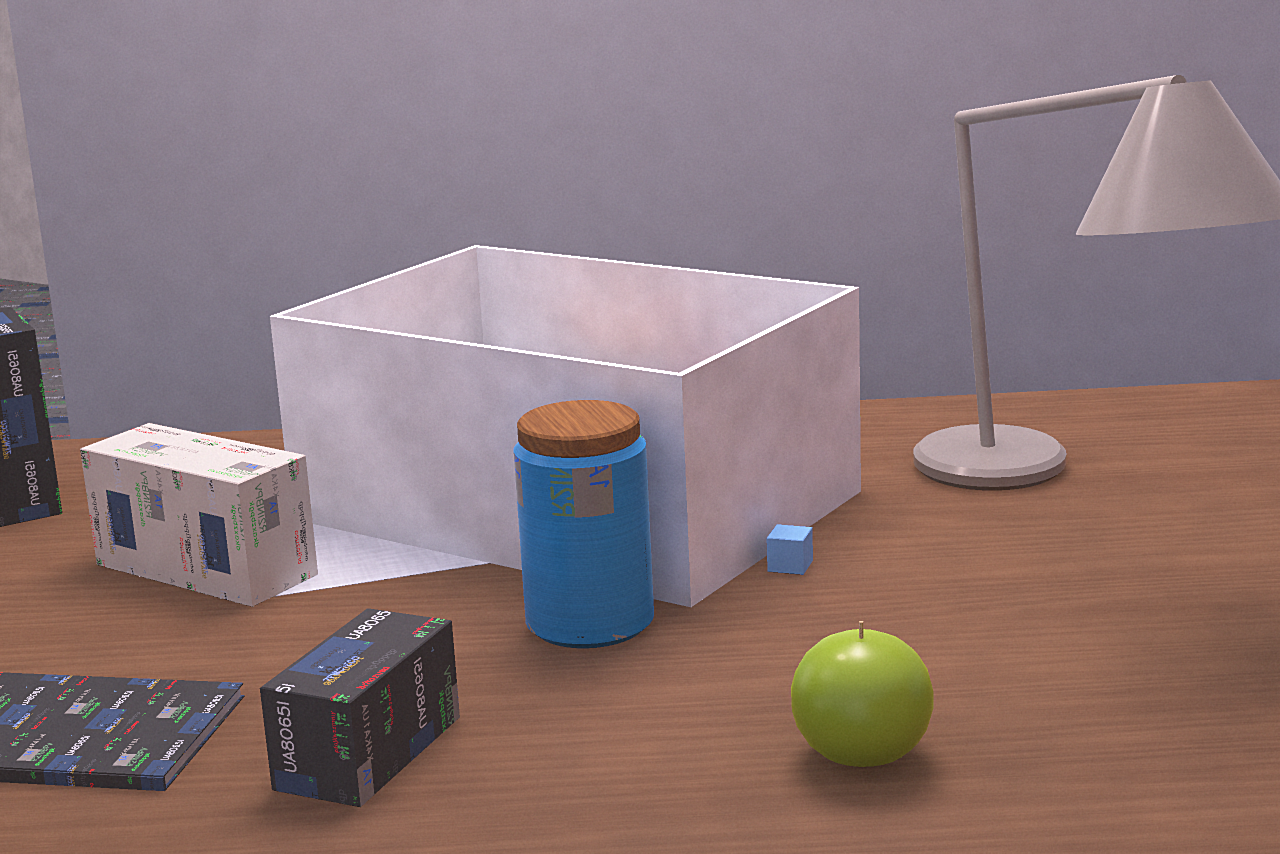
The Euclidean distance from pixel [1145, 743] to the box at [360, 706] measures 0.46 m.
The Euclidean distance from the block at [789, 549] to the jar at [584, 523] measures 0.20 m.
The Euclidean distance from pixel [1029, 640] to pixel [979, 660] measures 0.05 m.
